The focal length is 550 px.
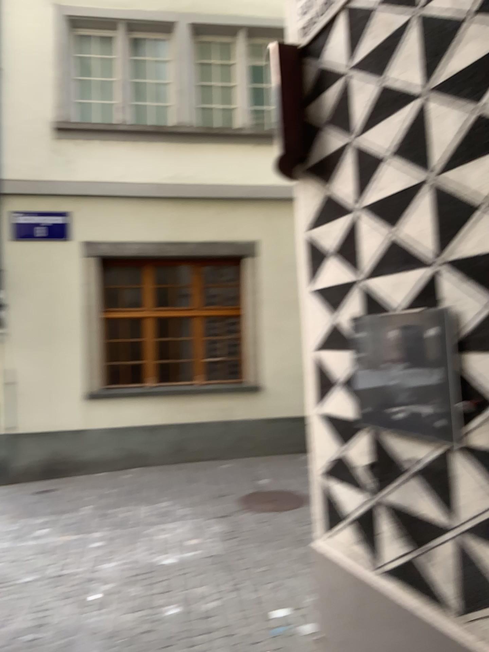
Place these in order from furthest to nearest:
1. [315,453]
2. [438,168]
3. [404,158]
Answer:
[315,453], [404,158], [438,168]

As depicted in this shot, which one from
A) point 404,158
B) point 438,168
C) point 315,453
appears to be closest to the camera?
point 438,168

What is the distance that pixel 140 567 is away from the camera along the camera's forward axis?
412 centimetres

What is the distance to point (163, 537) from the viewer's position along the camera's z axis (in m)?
4.76

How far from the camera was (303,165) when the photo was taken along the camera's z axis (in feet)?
7.84

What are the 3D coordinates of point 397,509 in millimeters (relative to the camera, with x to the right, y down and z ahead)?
(507, 619, 1833)

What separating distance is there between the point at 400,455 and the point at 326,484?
0.50 m

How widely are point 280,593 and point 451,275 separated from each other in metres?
2.74

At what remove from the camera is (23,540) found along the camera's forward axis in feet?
15.9

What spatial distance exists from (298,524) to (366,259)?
11.6 ft

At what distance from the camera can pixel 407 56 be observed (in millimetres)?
1738

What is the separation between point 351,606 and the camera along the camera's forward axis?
6.76 ft

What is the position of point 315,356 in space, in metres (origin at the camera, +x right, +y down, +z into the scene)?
(0.29, 0.14, 2.30)

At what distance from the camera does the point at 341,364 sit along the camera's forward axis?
7.00 ft

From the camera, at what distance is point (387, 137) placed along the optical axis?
1.85m

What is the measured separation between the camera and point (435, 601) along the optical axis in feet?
5.56

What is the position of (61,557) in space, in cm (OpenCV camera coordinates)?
(-148, 187, 440)

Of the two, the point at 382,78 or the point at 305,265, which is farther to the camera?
the point at 305,265

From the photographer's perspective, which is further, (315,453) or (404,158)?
(315,453)

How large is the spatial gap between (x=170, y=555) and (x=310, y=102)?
3529 millimetres

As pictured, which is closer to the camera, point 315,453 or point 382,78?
point 382,78

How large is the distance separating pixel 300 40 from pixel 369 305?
4.14ft

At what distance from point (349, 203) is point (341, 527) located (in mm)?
1267
